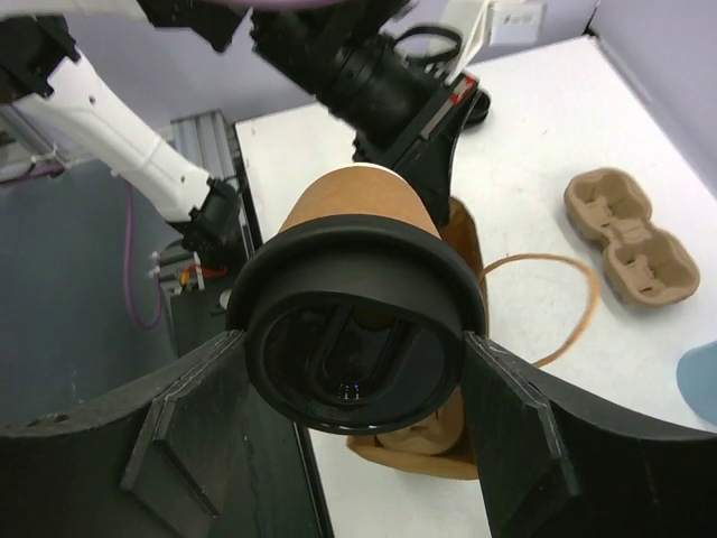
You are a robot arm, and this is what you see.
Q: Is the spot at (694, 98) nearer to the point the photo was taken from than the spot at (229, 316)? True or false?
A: False.
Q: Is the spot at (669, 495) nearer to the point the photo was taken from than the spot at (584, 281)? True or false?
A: True.
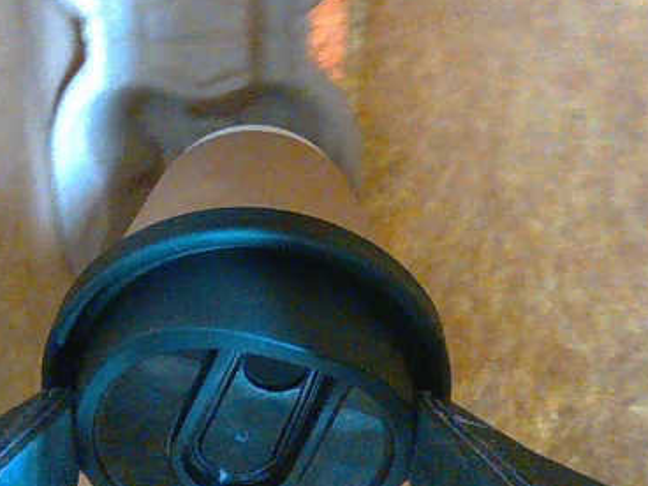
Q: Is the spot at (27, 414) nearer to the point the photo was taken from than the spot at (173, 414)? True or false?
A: True.
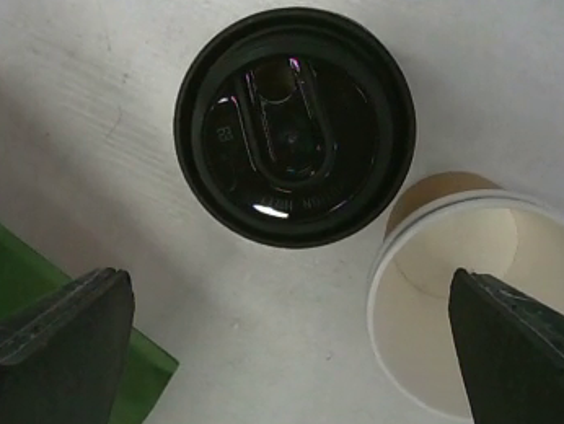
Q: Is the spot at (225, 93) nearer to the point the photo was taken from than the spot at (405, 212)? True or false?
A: True.
